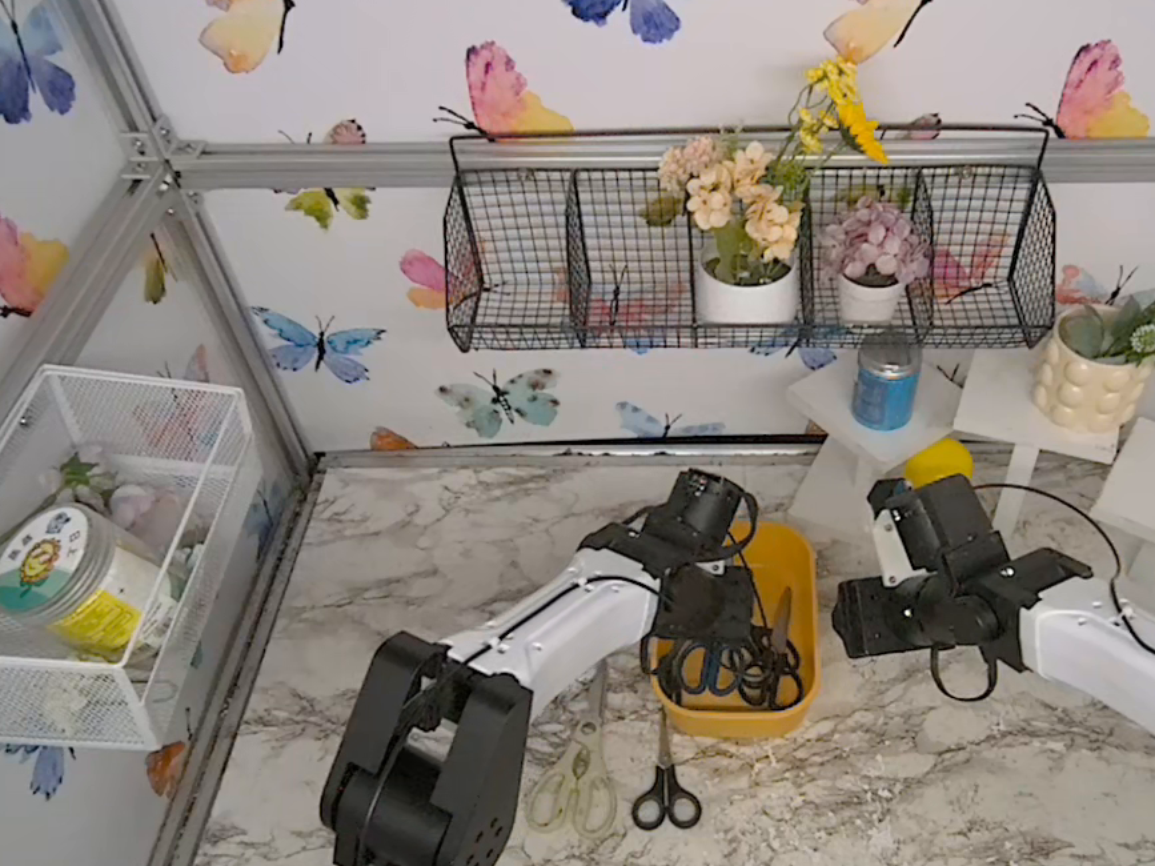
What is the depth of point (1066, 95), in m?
0.939
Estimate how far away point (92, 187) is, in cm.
90.6
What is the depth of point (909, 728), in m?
1.007
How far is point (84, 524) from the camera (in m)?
0.654
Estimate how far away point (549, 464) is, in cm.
125.2
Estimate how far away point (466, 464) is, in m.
1.254
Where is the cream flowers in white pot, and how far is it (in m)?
(744, 208), 0.823 m
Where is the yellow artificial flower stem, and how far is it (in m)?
(834, 101), 0.833 m
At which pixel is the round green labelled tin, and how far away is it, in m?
(92, 581), 0.644 m
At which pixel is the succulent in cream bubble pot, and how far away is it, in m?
(1097, 363), 0.879 m
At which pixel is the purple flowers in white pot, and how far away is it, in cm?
(871, 249), 89.7 cm
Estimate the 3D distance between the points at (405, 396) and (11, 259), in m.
0.455
